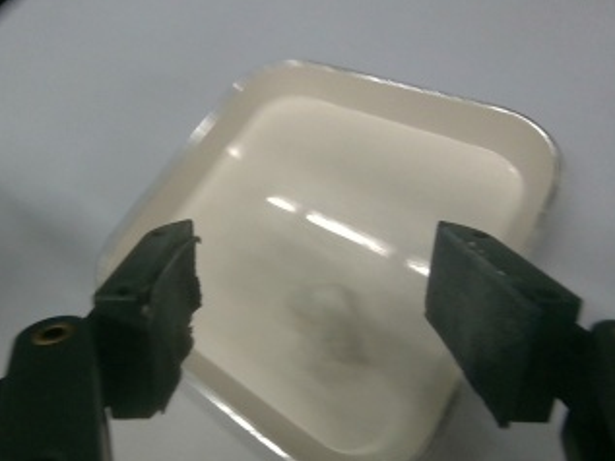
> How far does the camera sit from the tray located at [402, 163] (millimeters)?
The tray located at [402, 163] sits about 190 millimeters away.
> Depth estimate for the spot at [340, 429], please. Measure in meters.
Looks like 0.144 meters.
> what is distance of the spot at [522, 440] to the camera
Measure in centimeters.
13.4 centimeters from the camera.
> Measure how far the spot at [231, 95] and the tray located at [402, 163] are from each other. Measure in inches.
Straight line: 3.6 inches.
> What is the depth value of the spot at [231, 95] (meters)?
Its depth is about 0.211 meters.
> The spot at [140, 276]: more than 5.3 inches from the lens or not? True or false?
False.
